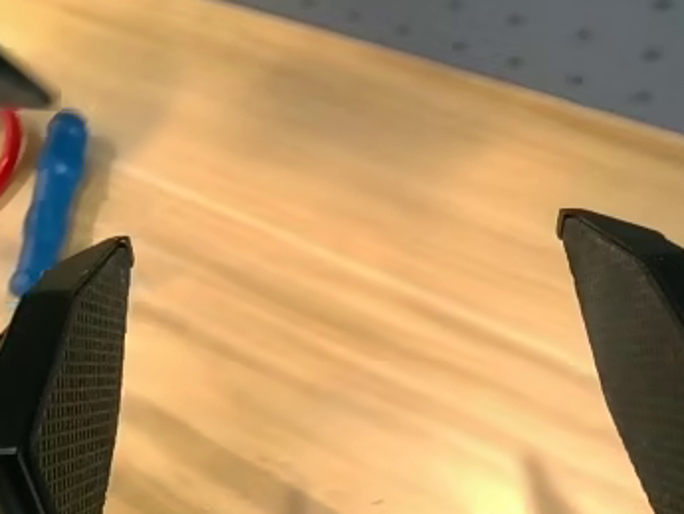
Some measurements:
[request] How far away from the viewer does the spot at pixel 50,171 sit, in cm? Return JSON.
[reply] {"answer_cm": 34.4}
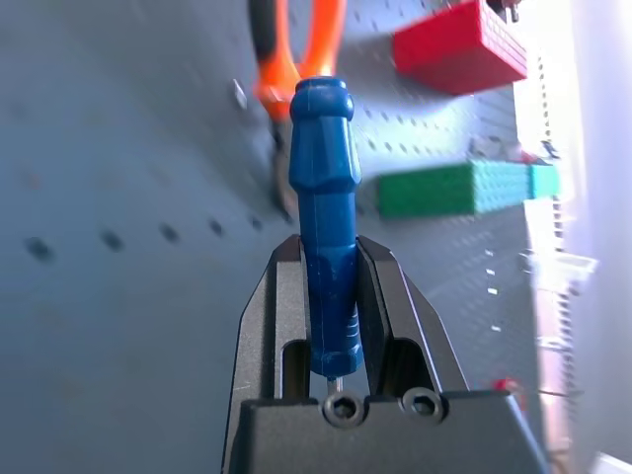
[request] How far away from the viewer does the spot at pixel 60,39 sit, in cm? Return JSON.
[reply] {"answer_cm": 16.1}
